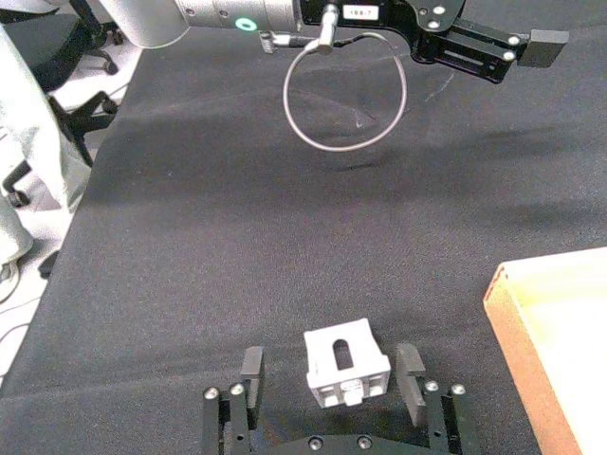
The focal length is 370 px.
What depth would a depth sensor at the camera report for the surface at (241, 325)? 22.0 centimetres
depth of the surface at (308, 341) 19.8 centimetres
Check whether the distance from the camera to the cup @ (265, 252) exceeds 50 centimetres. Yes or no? I don't see any cup in this image.
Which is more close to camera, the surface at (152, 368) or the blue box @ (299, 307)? I don't see any blue box in this image.
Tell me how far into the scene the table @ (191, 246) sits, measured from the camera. 26.1 centimetres
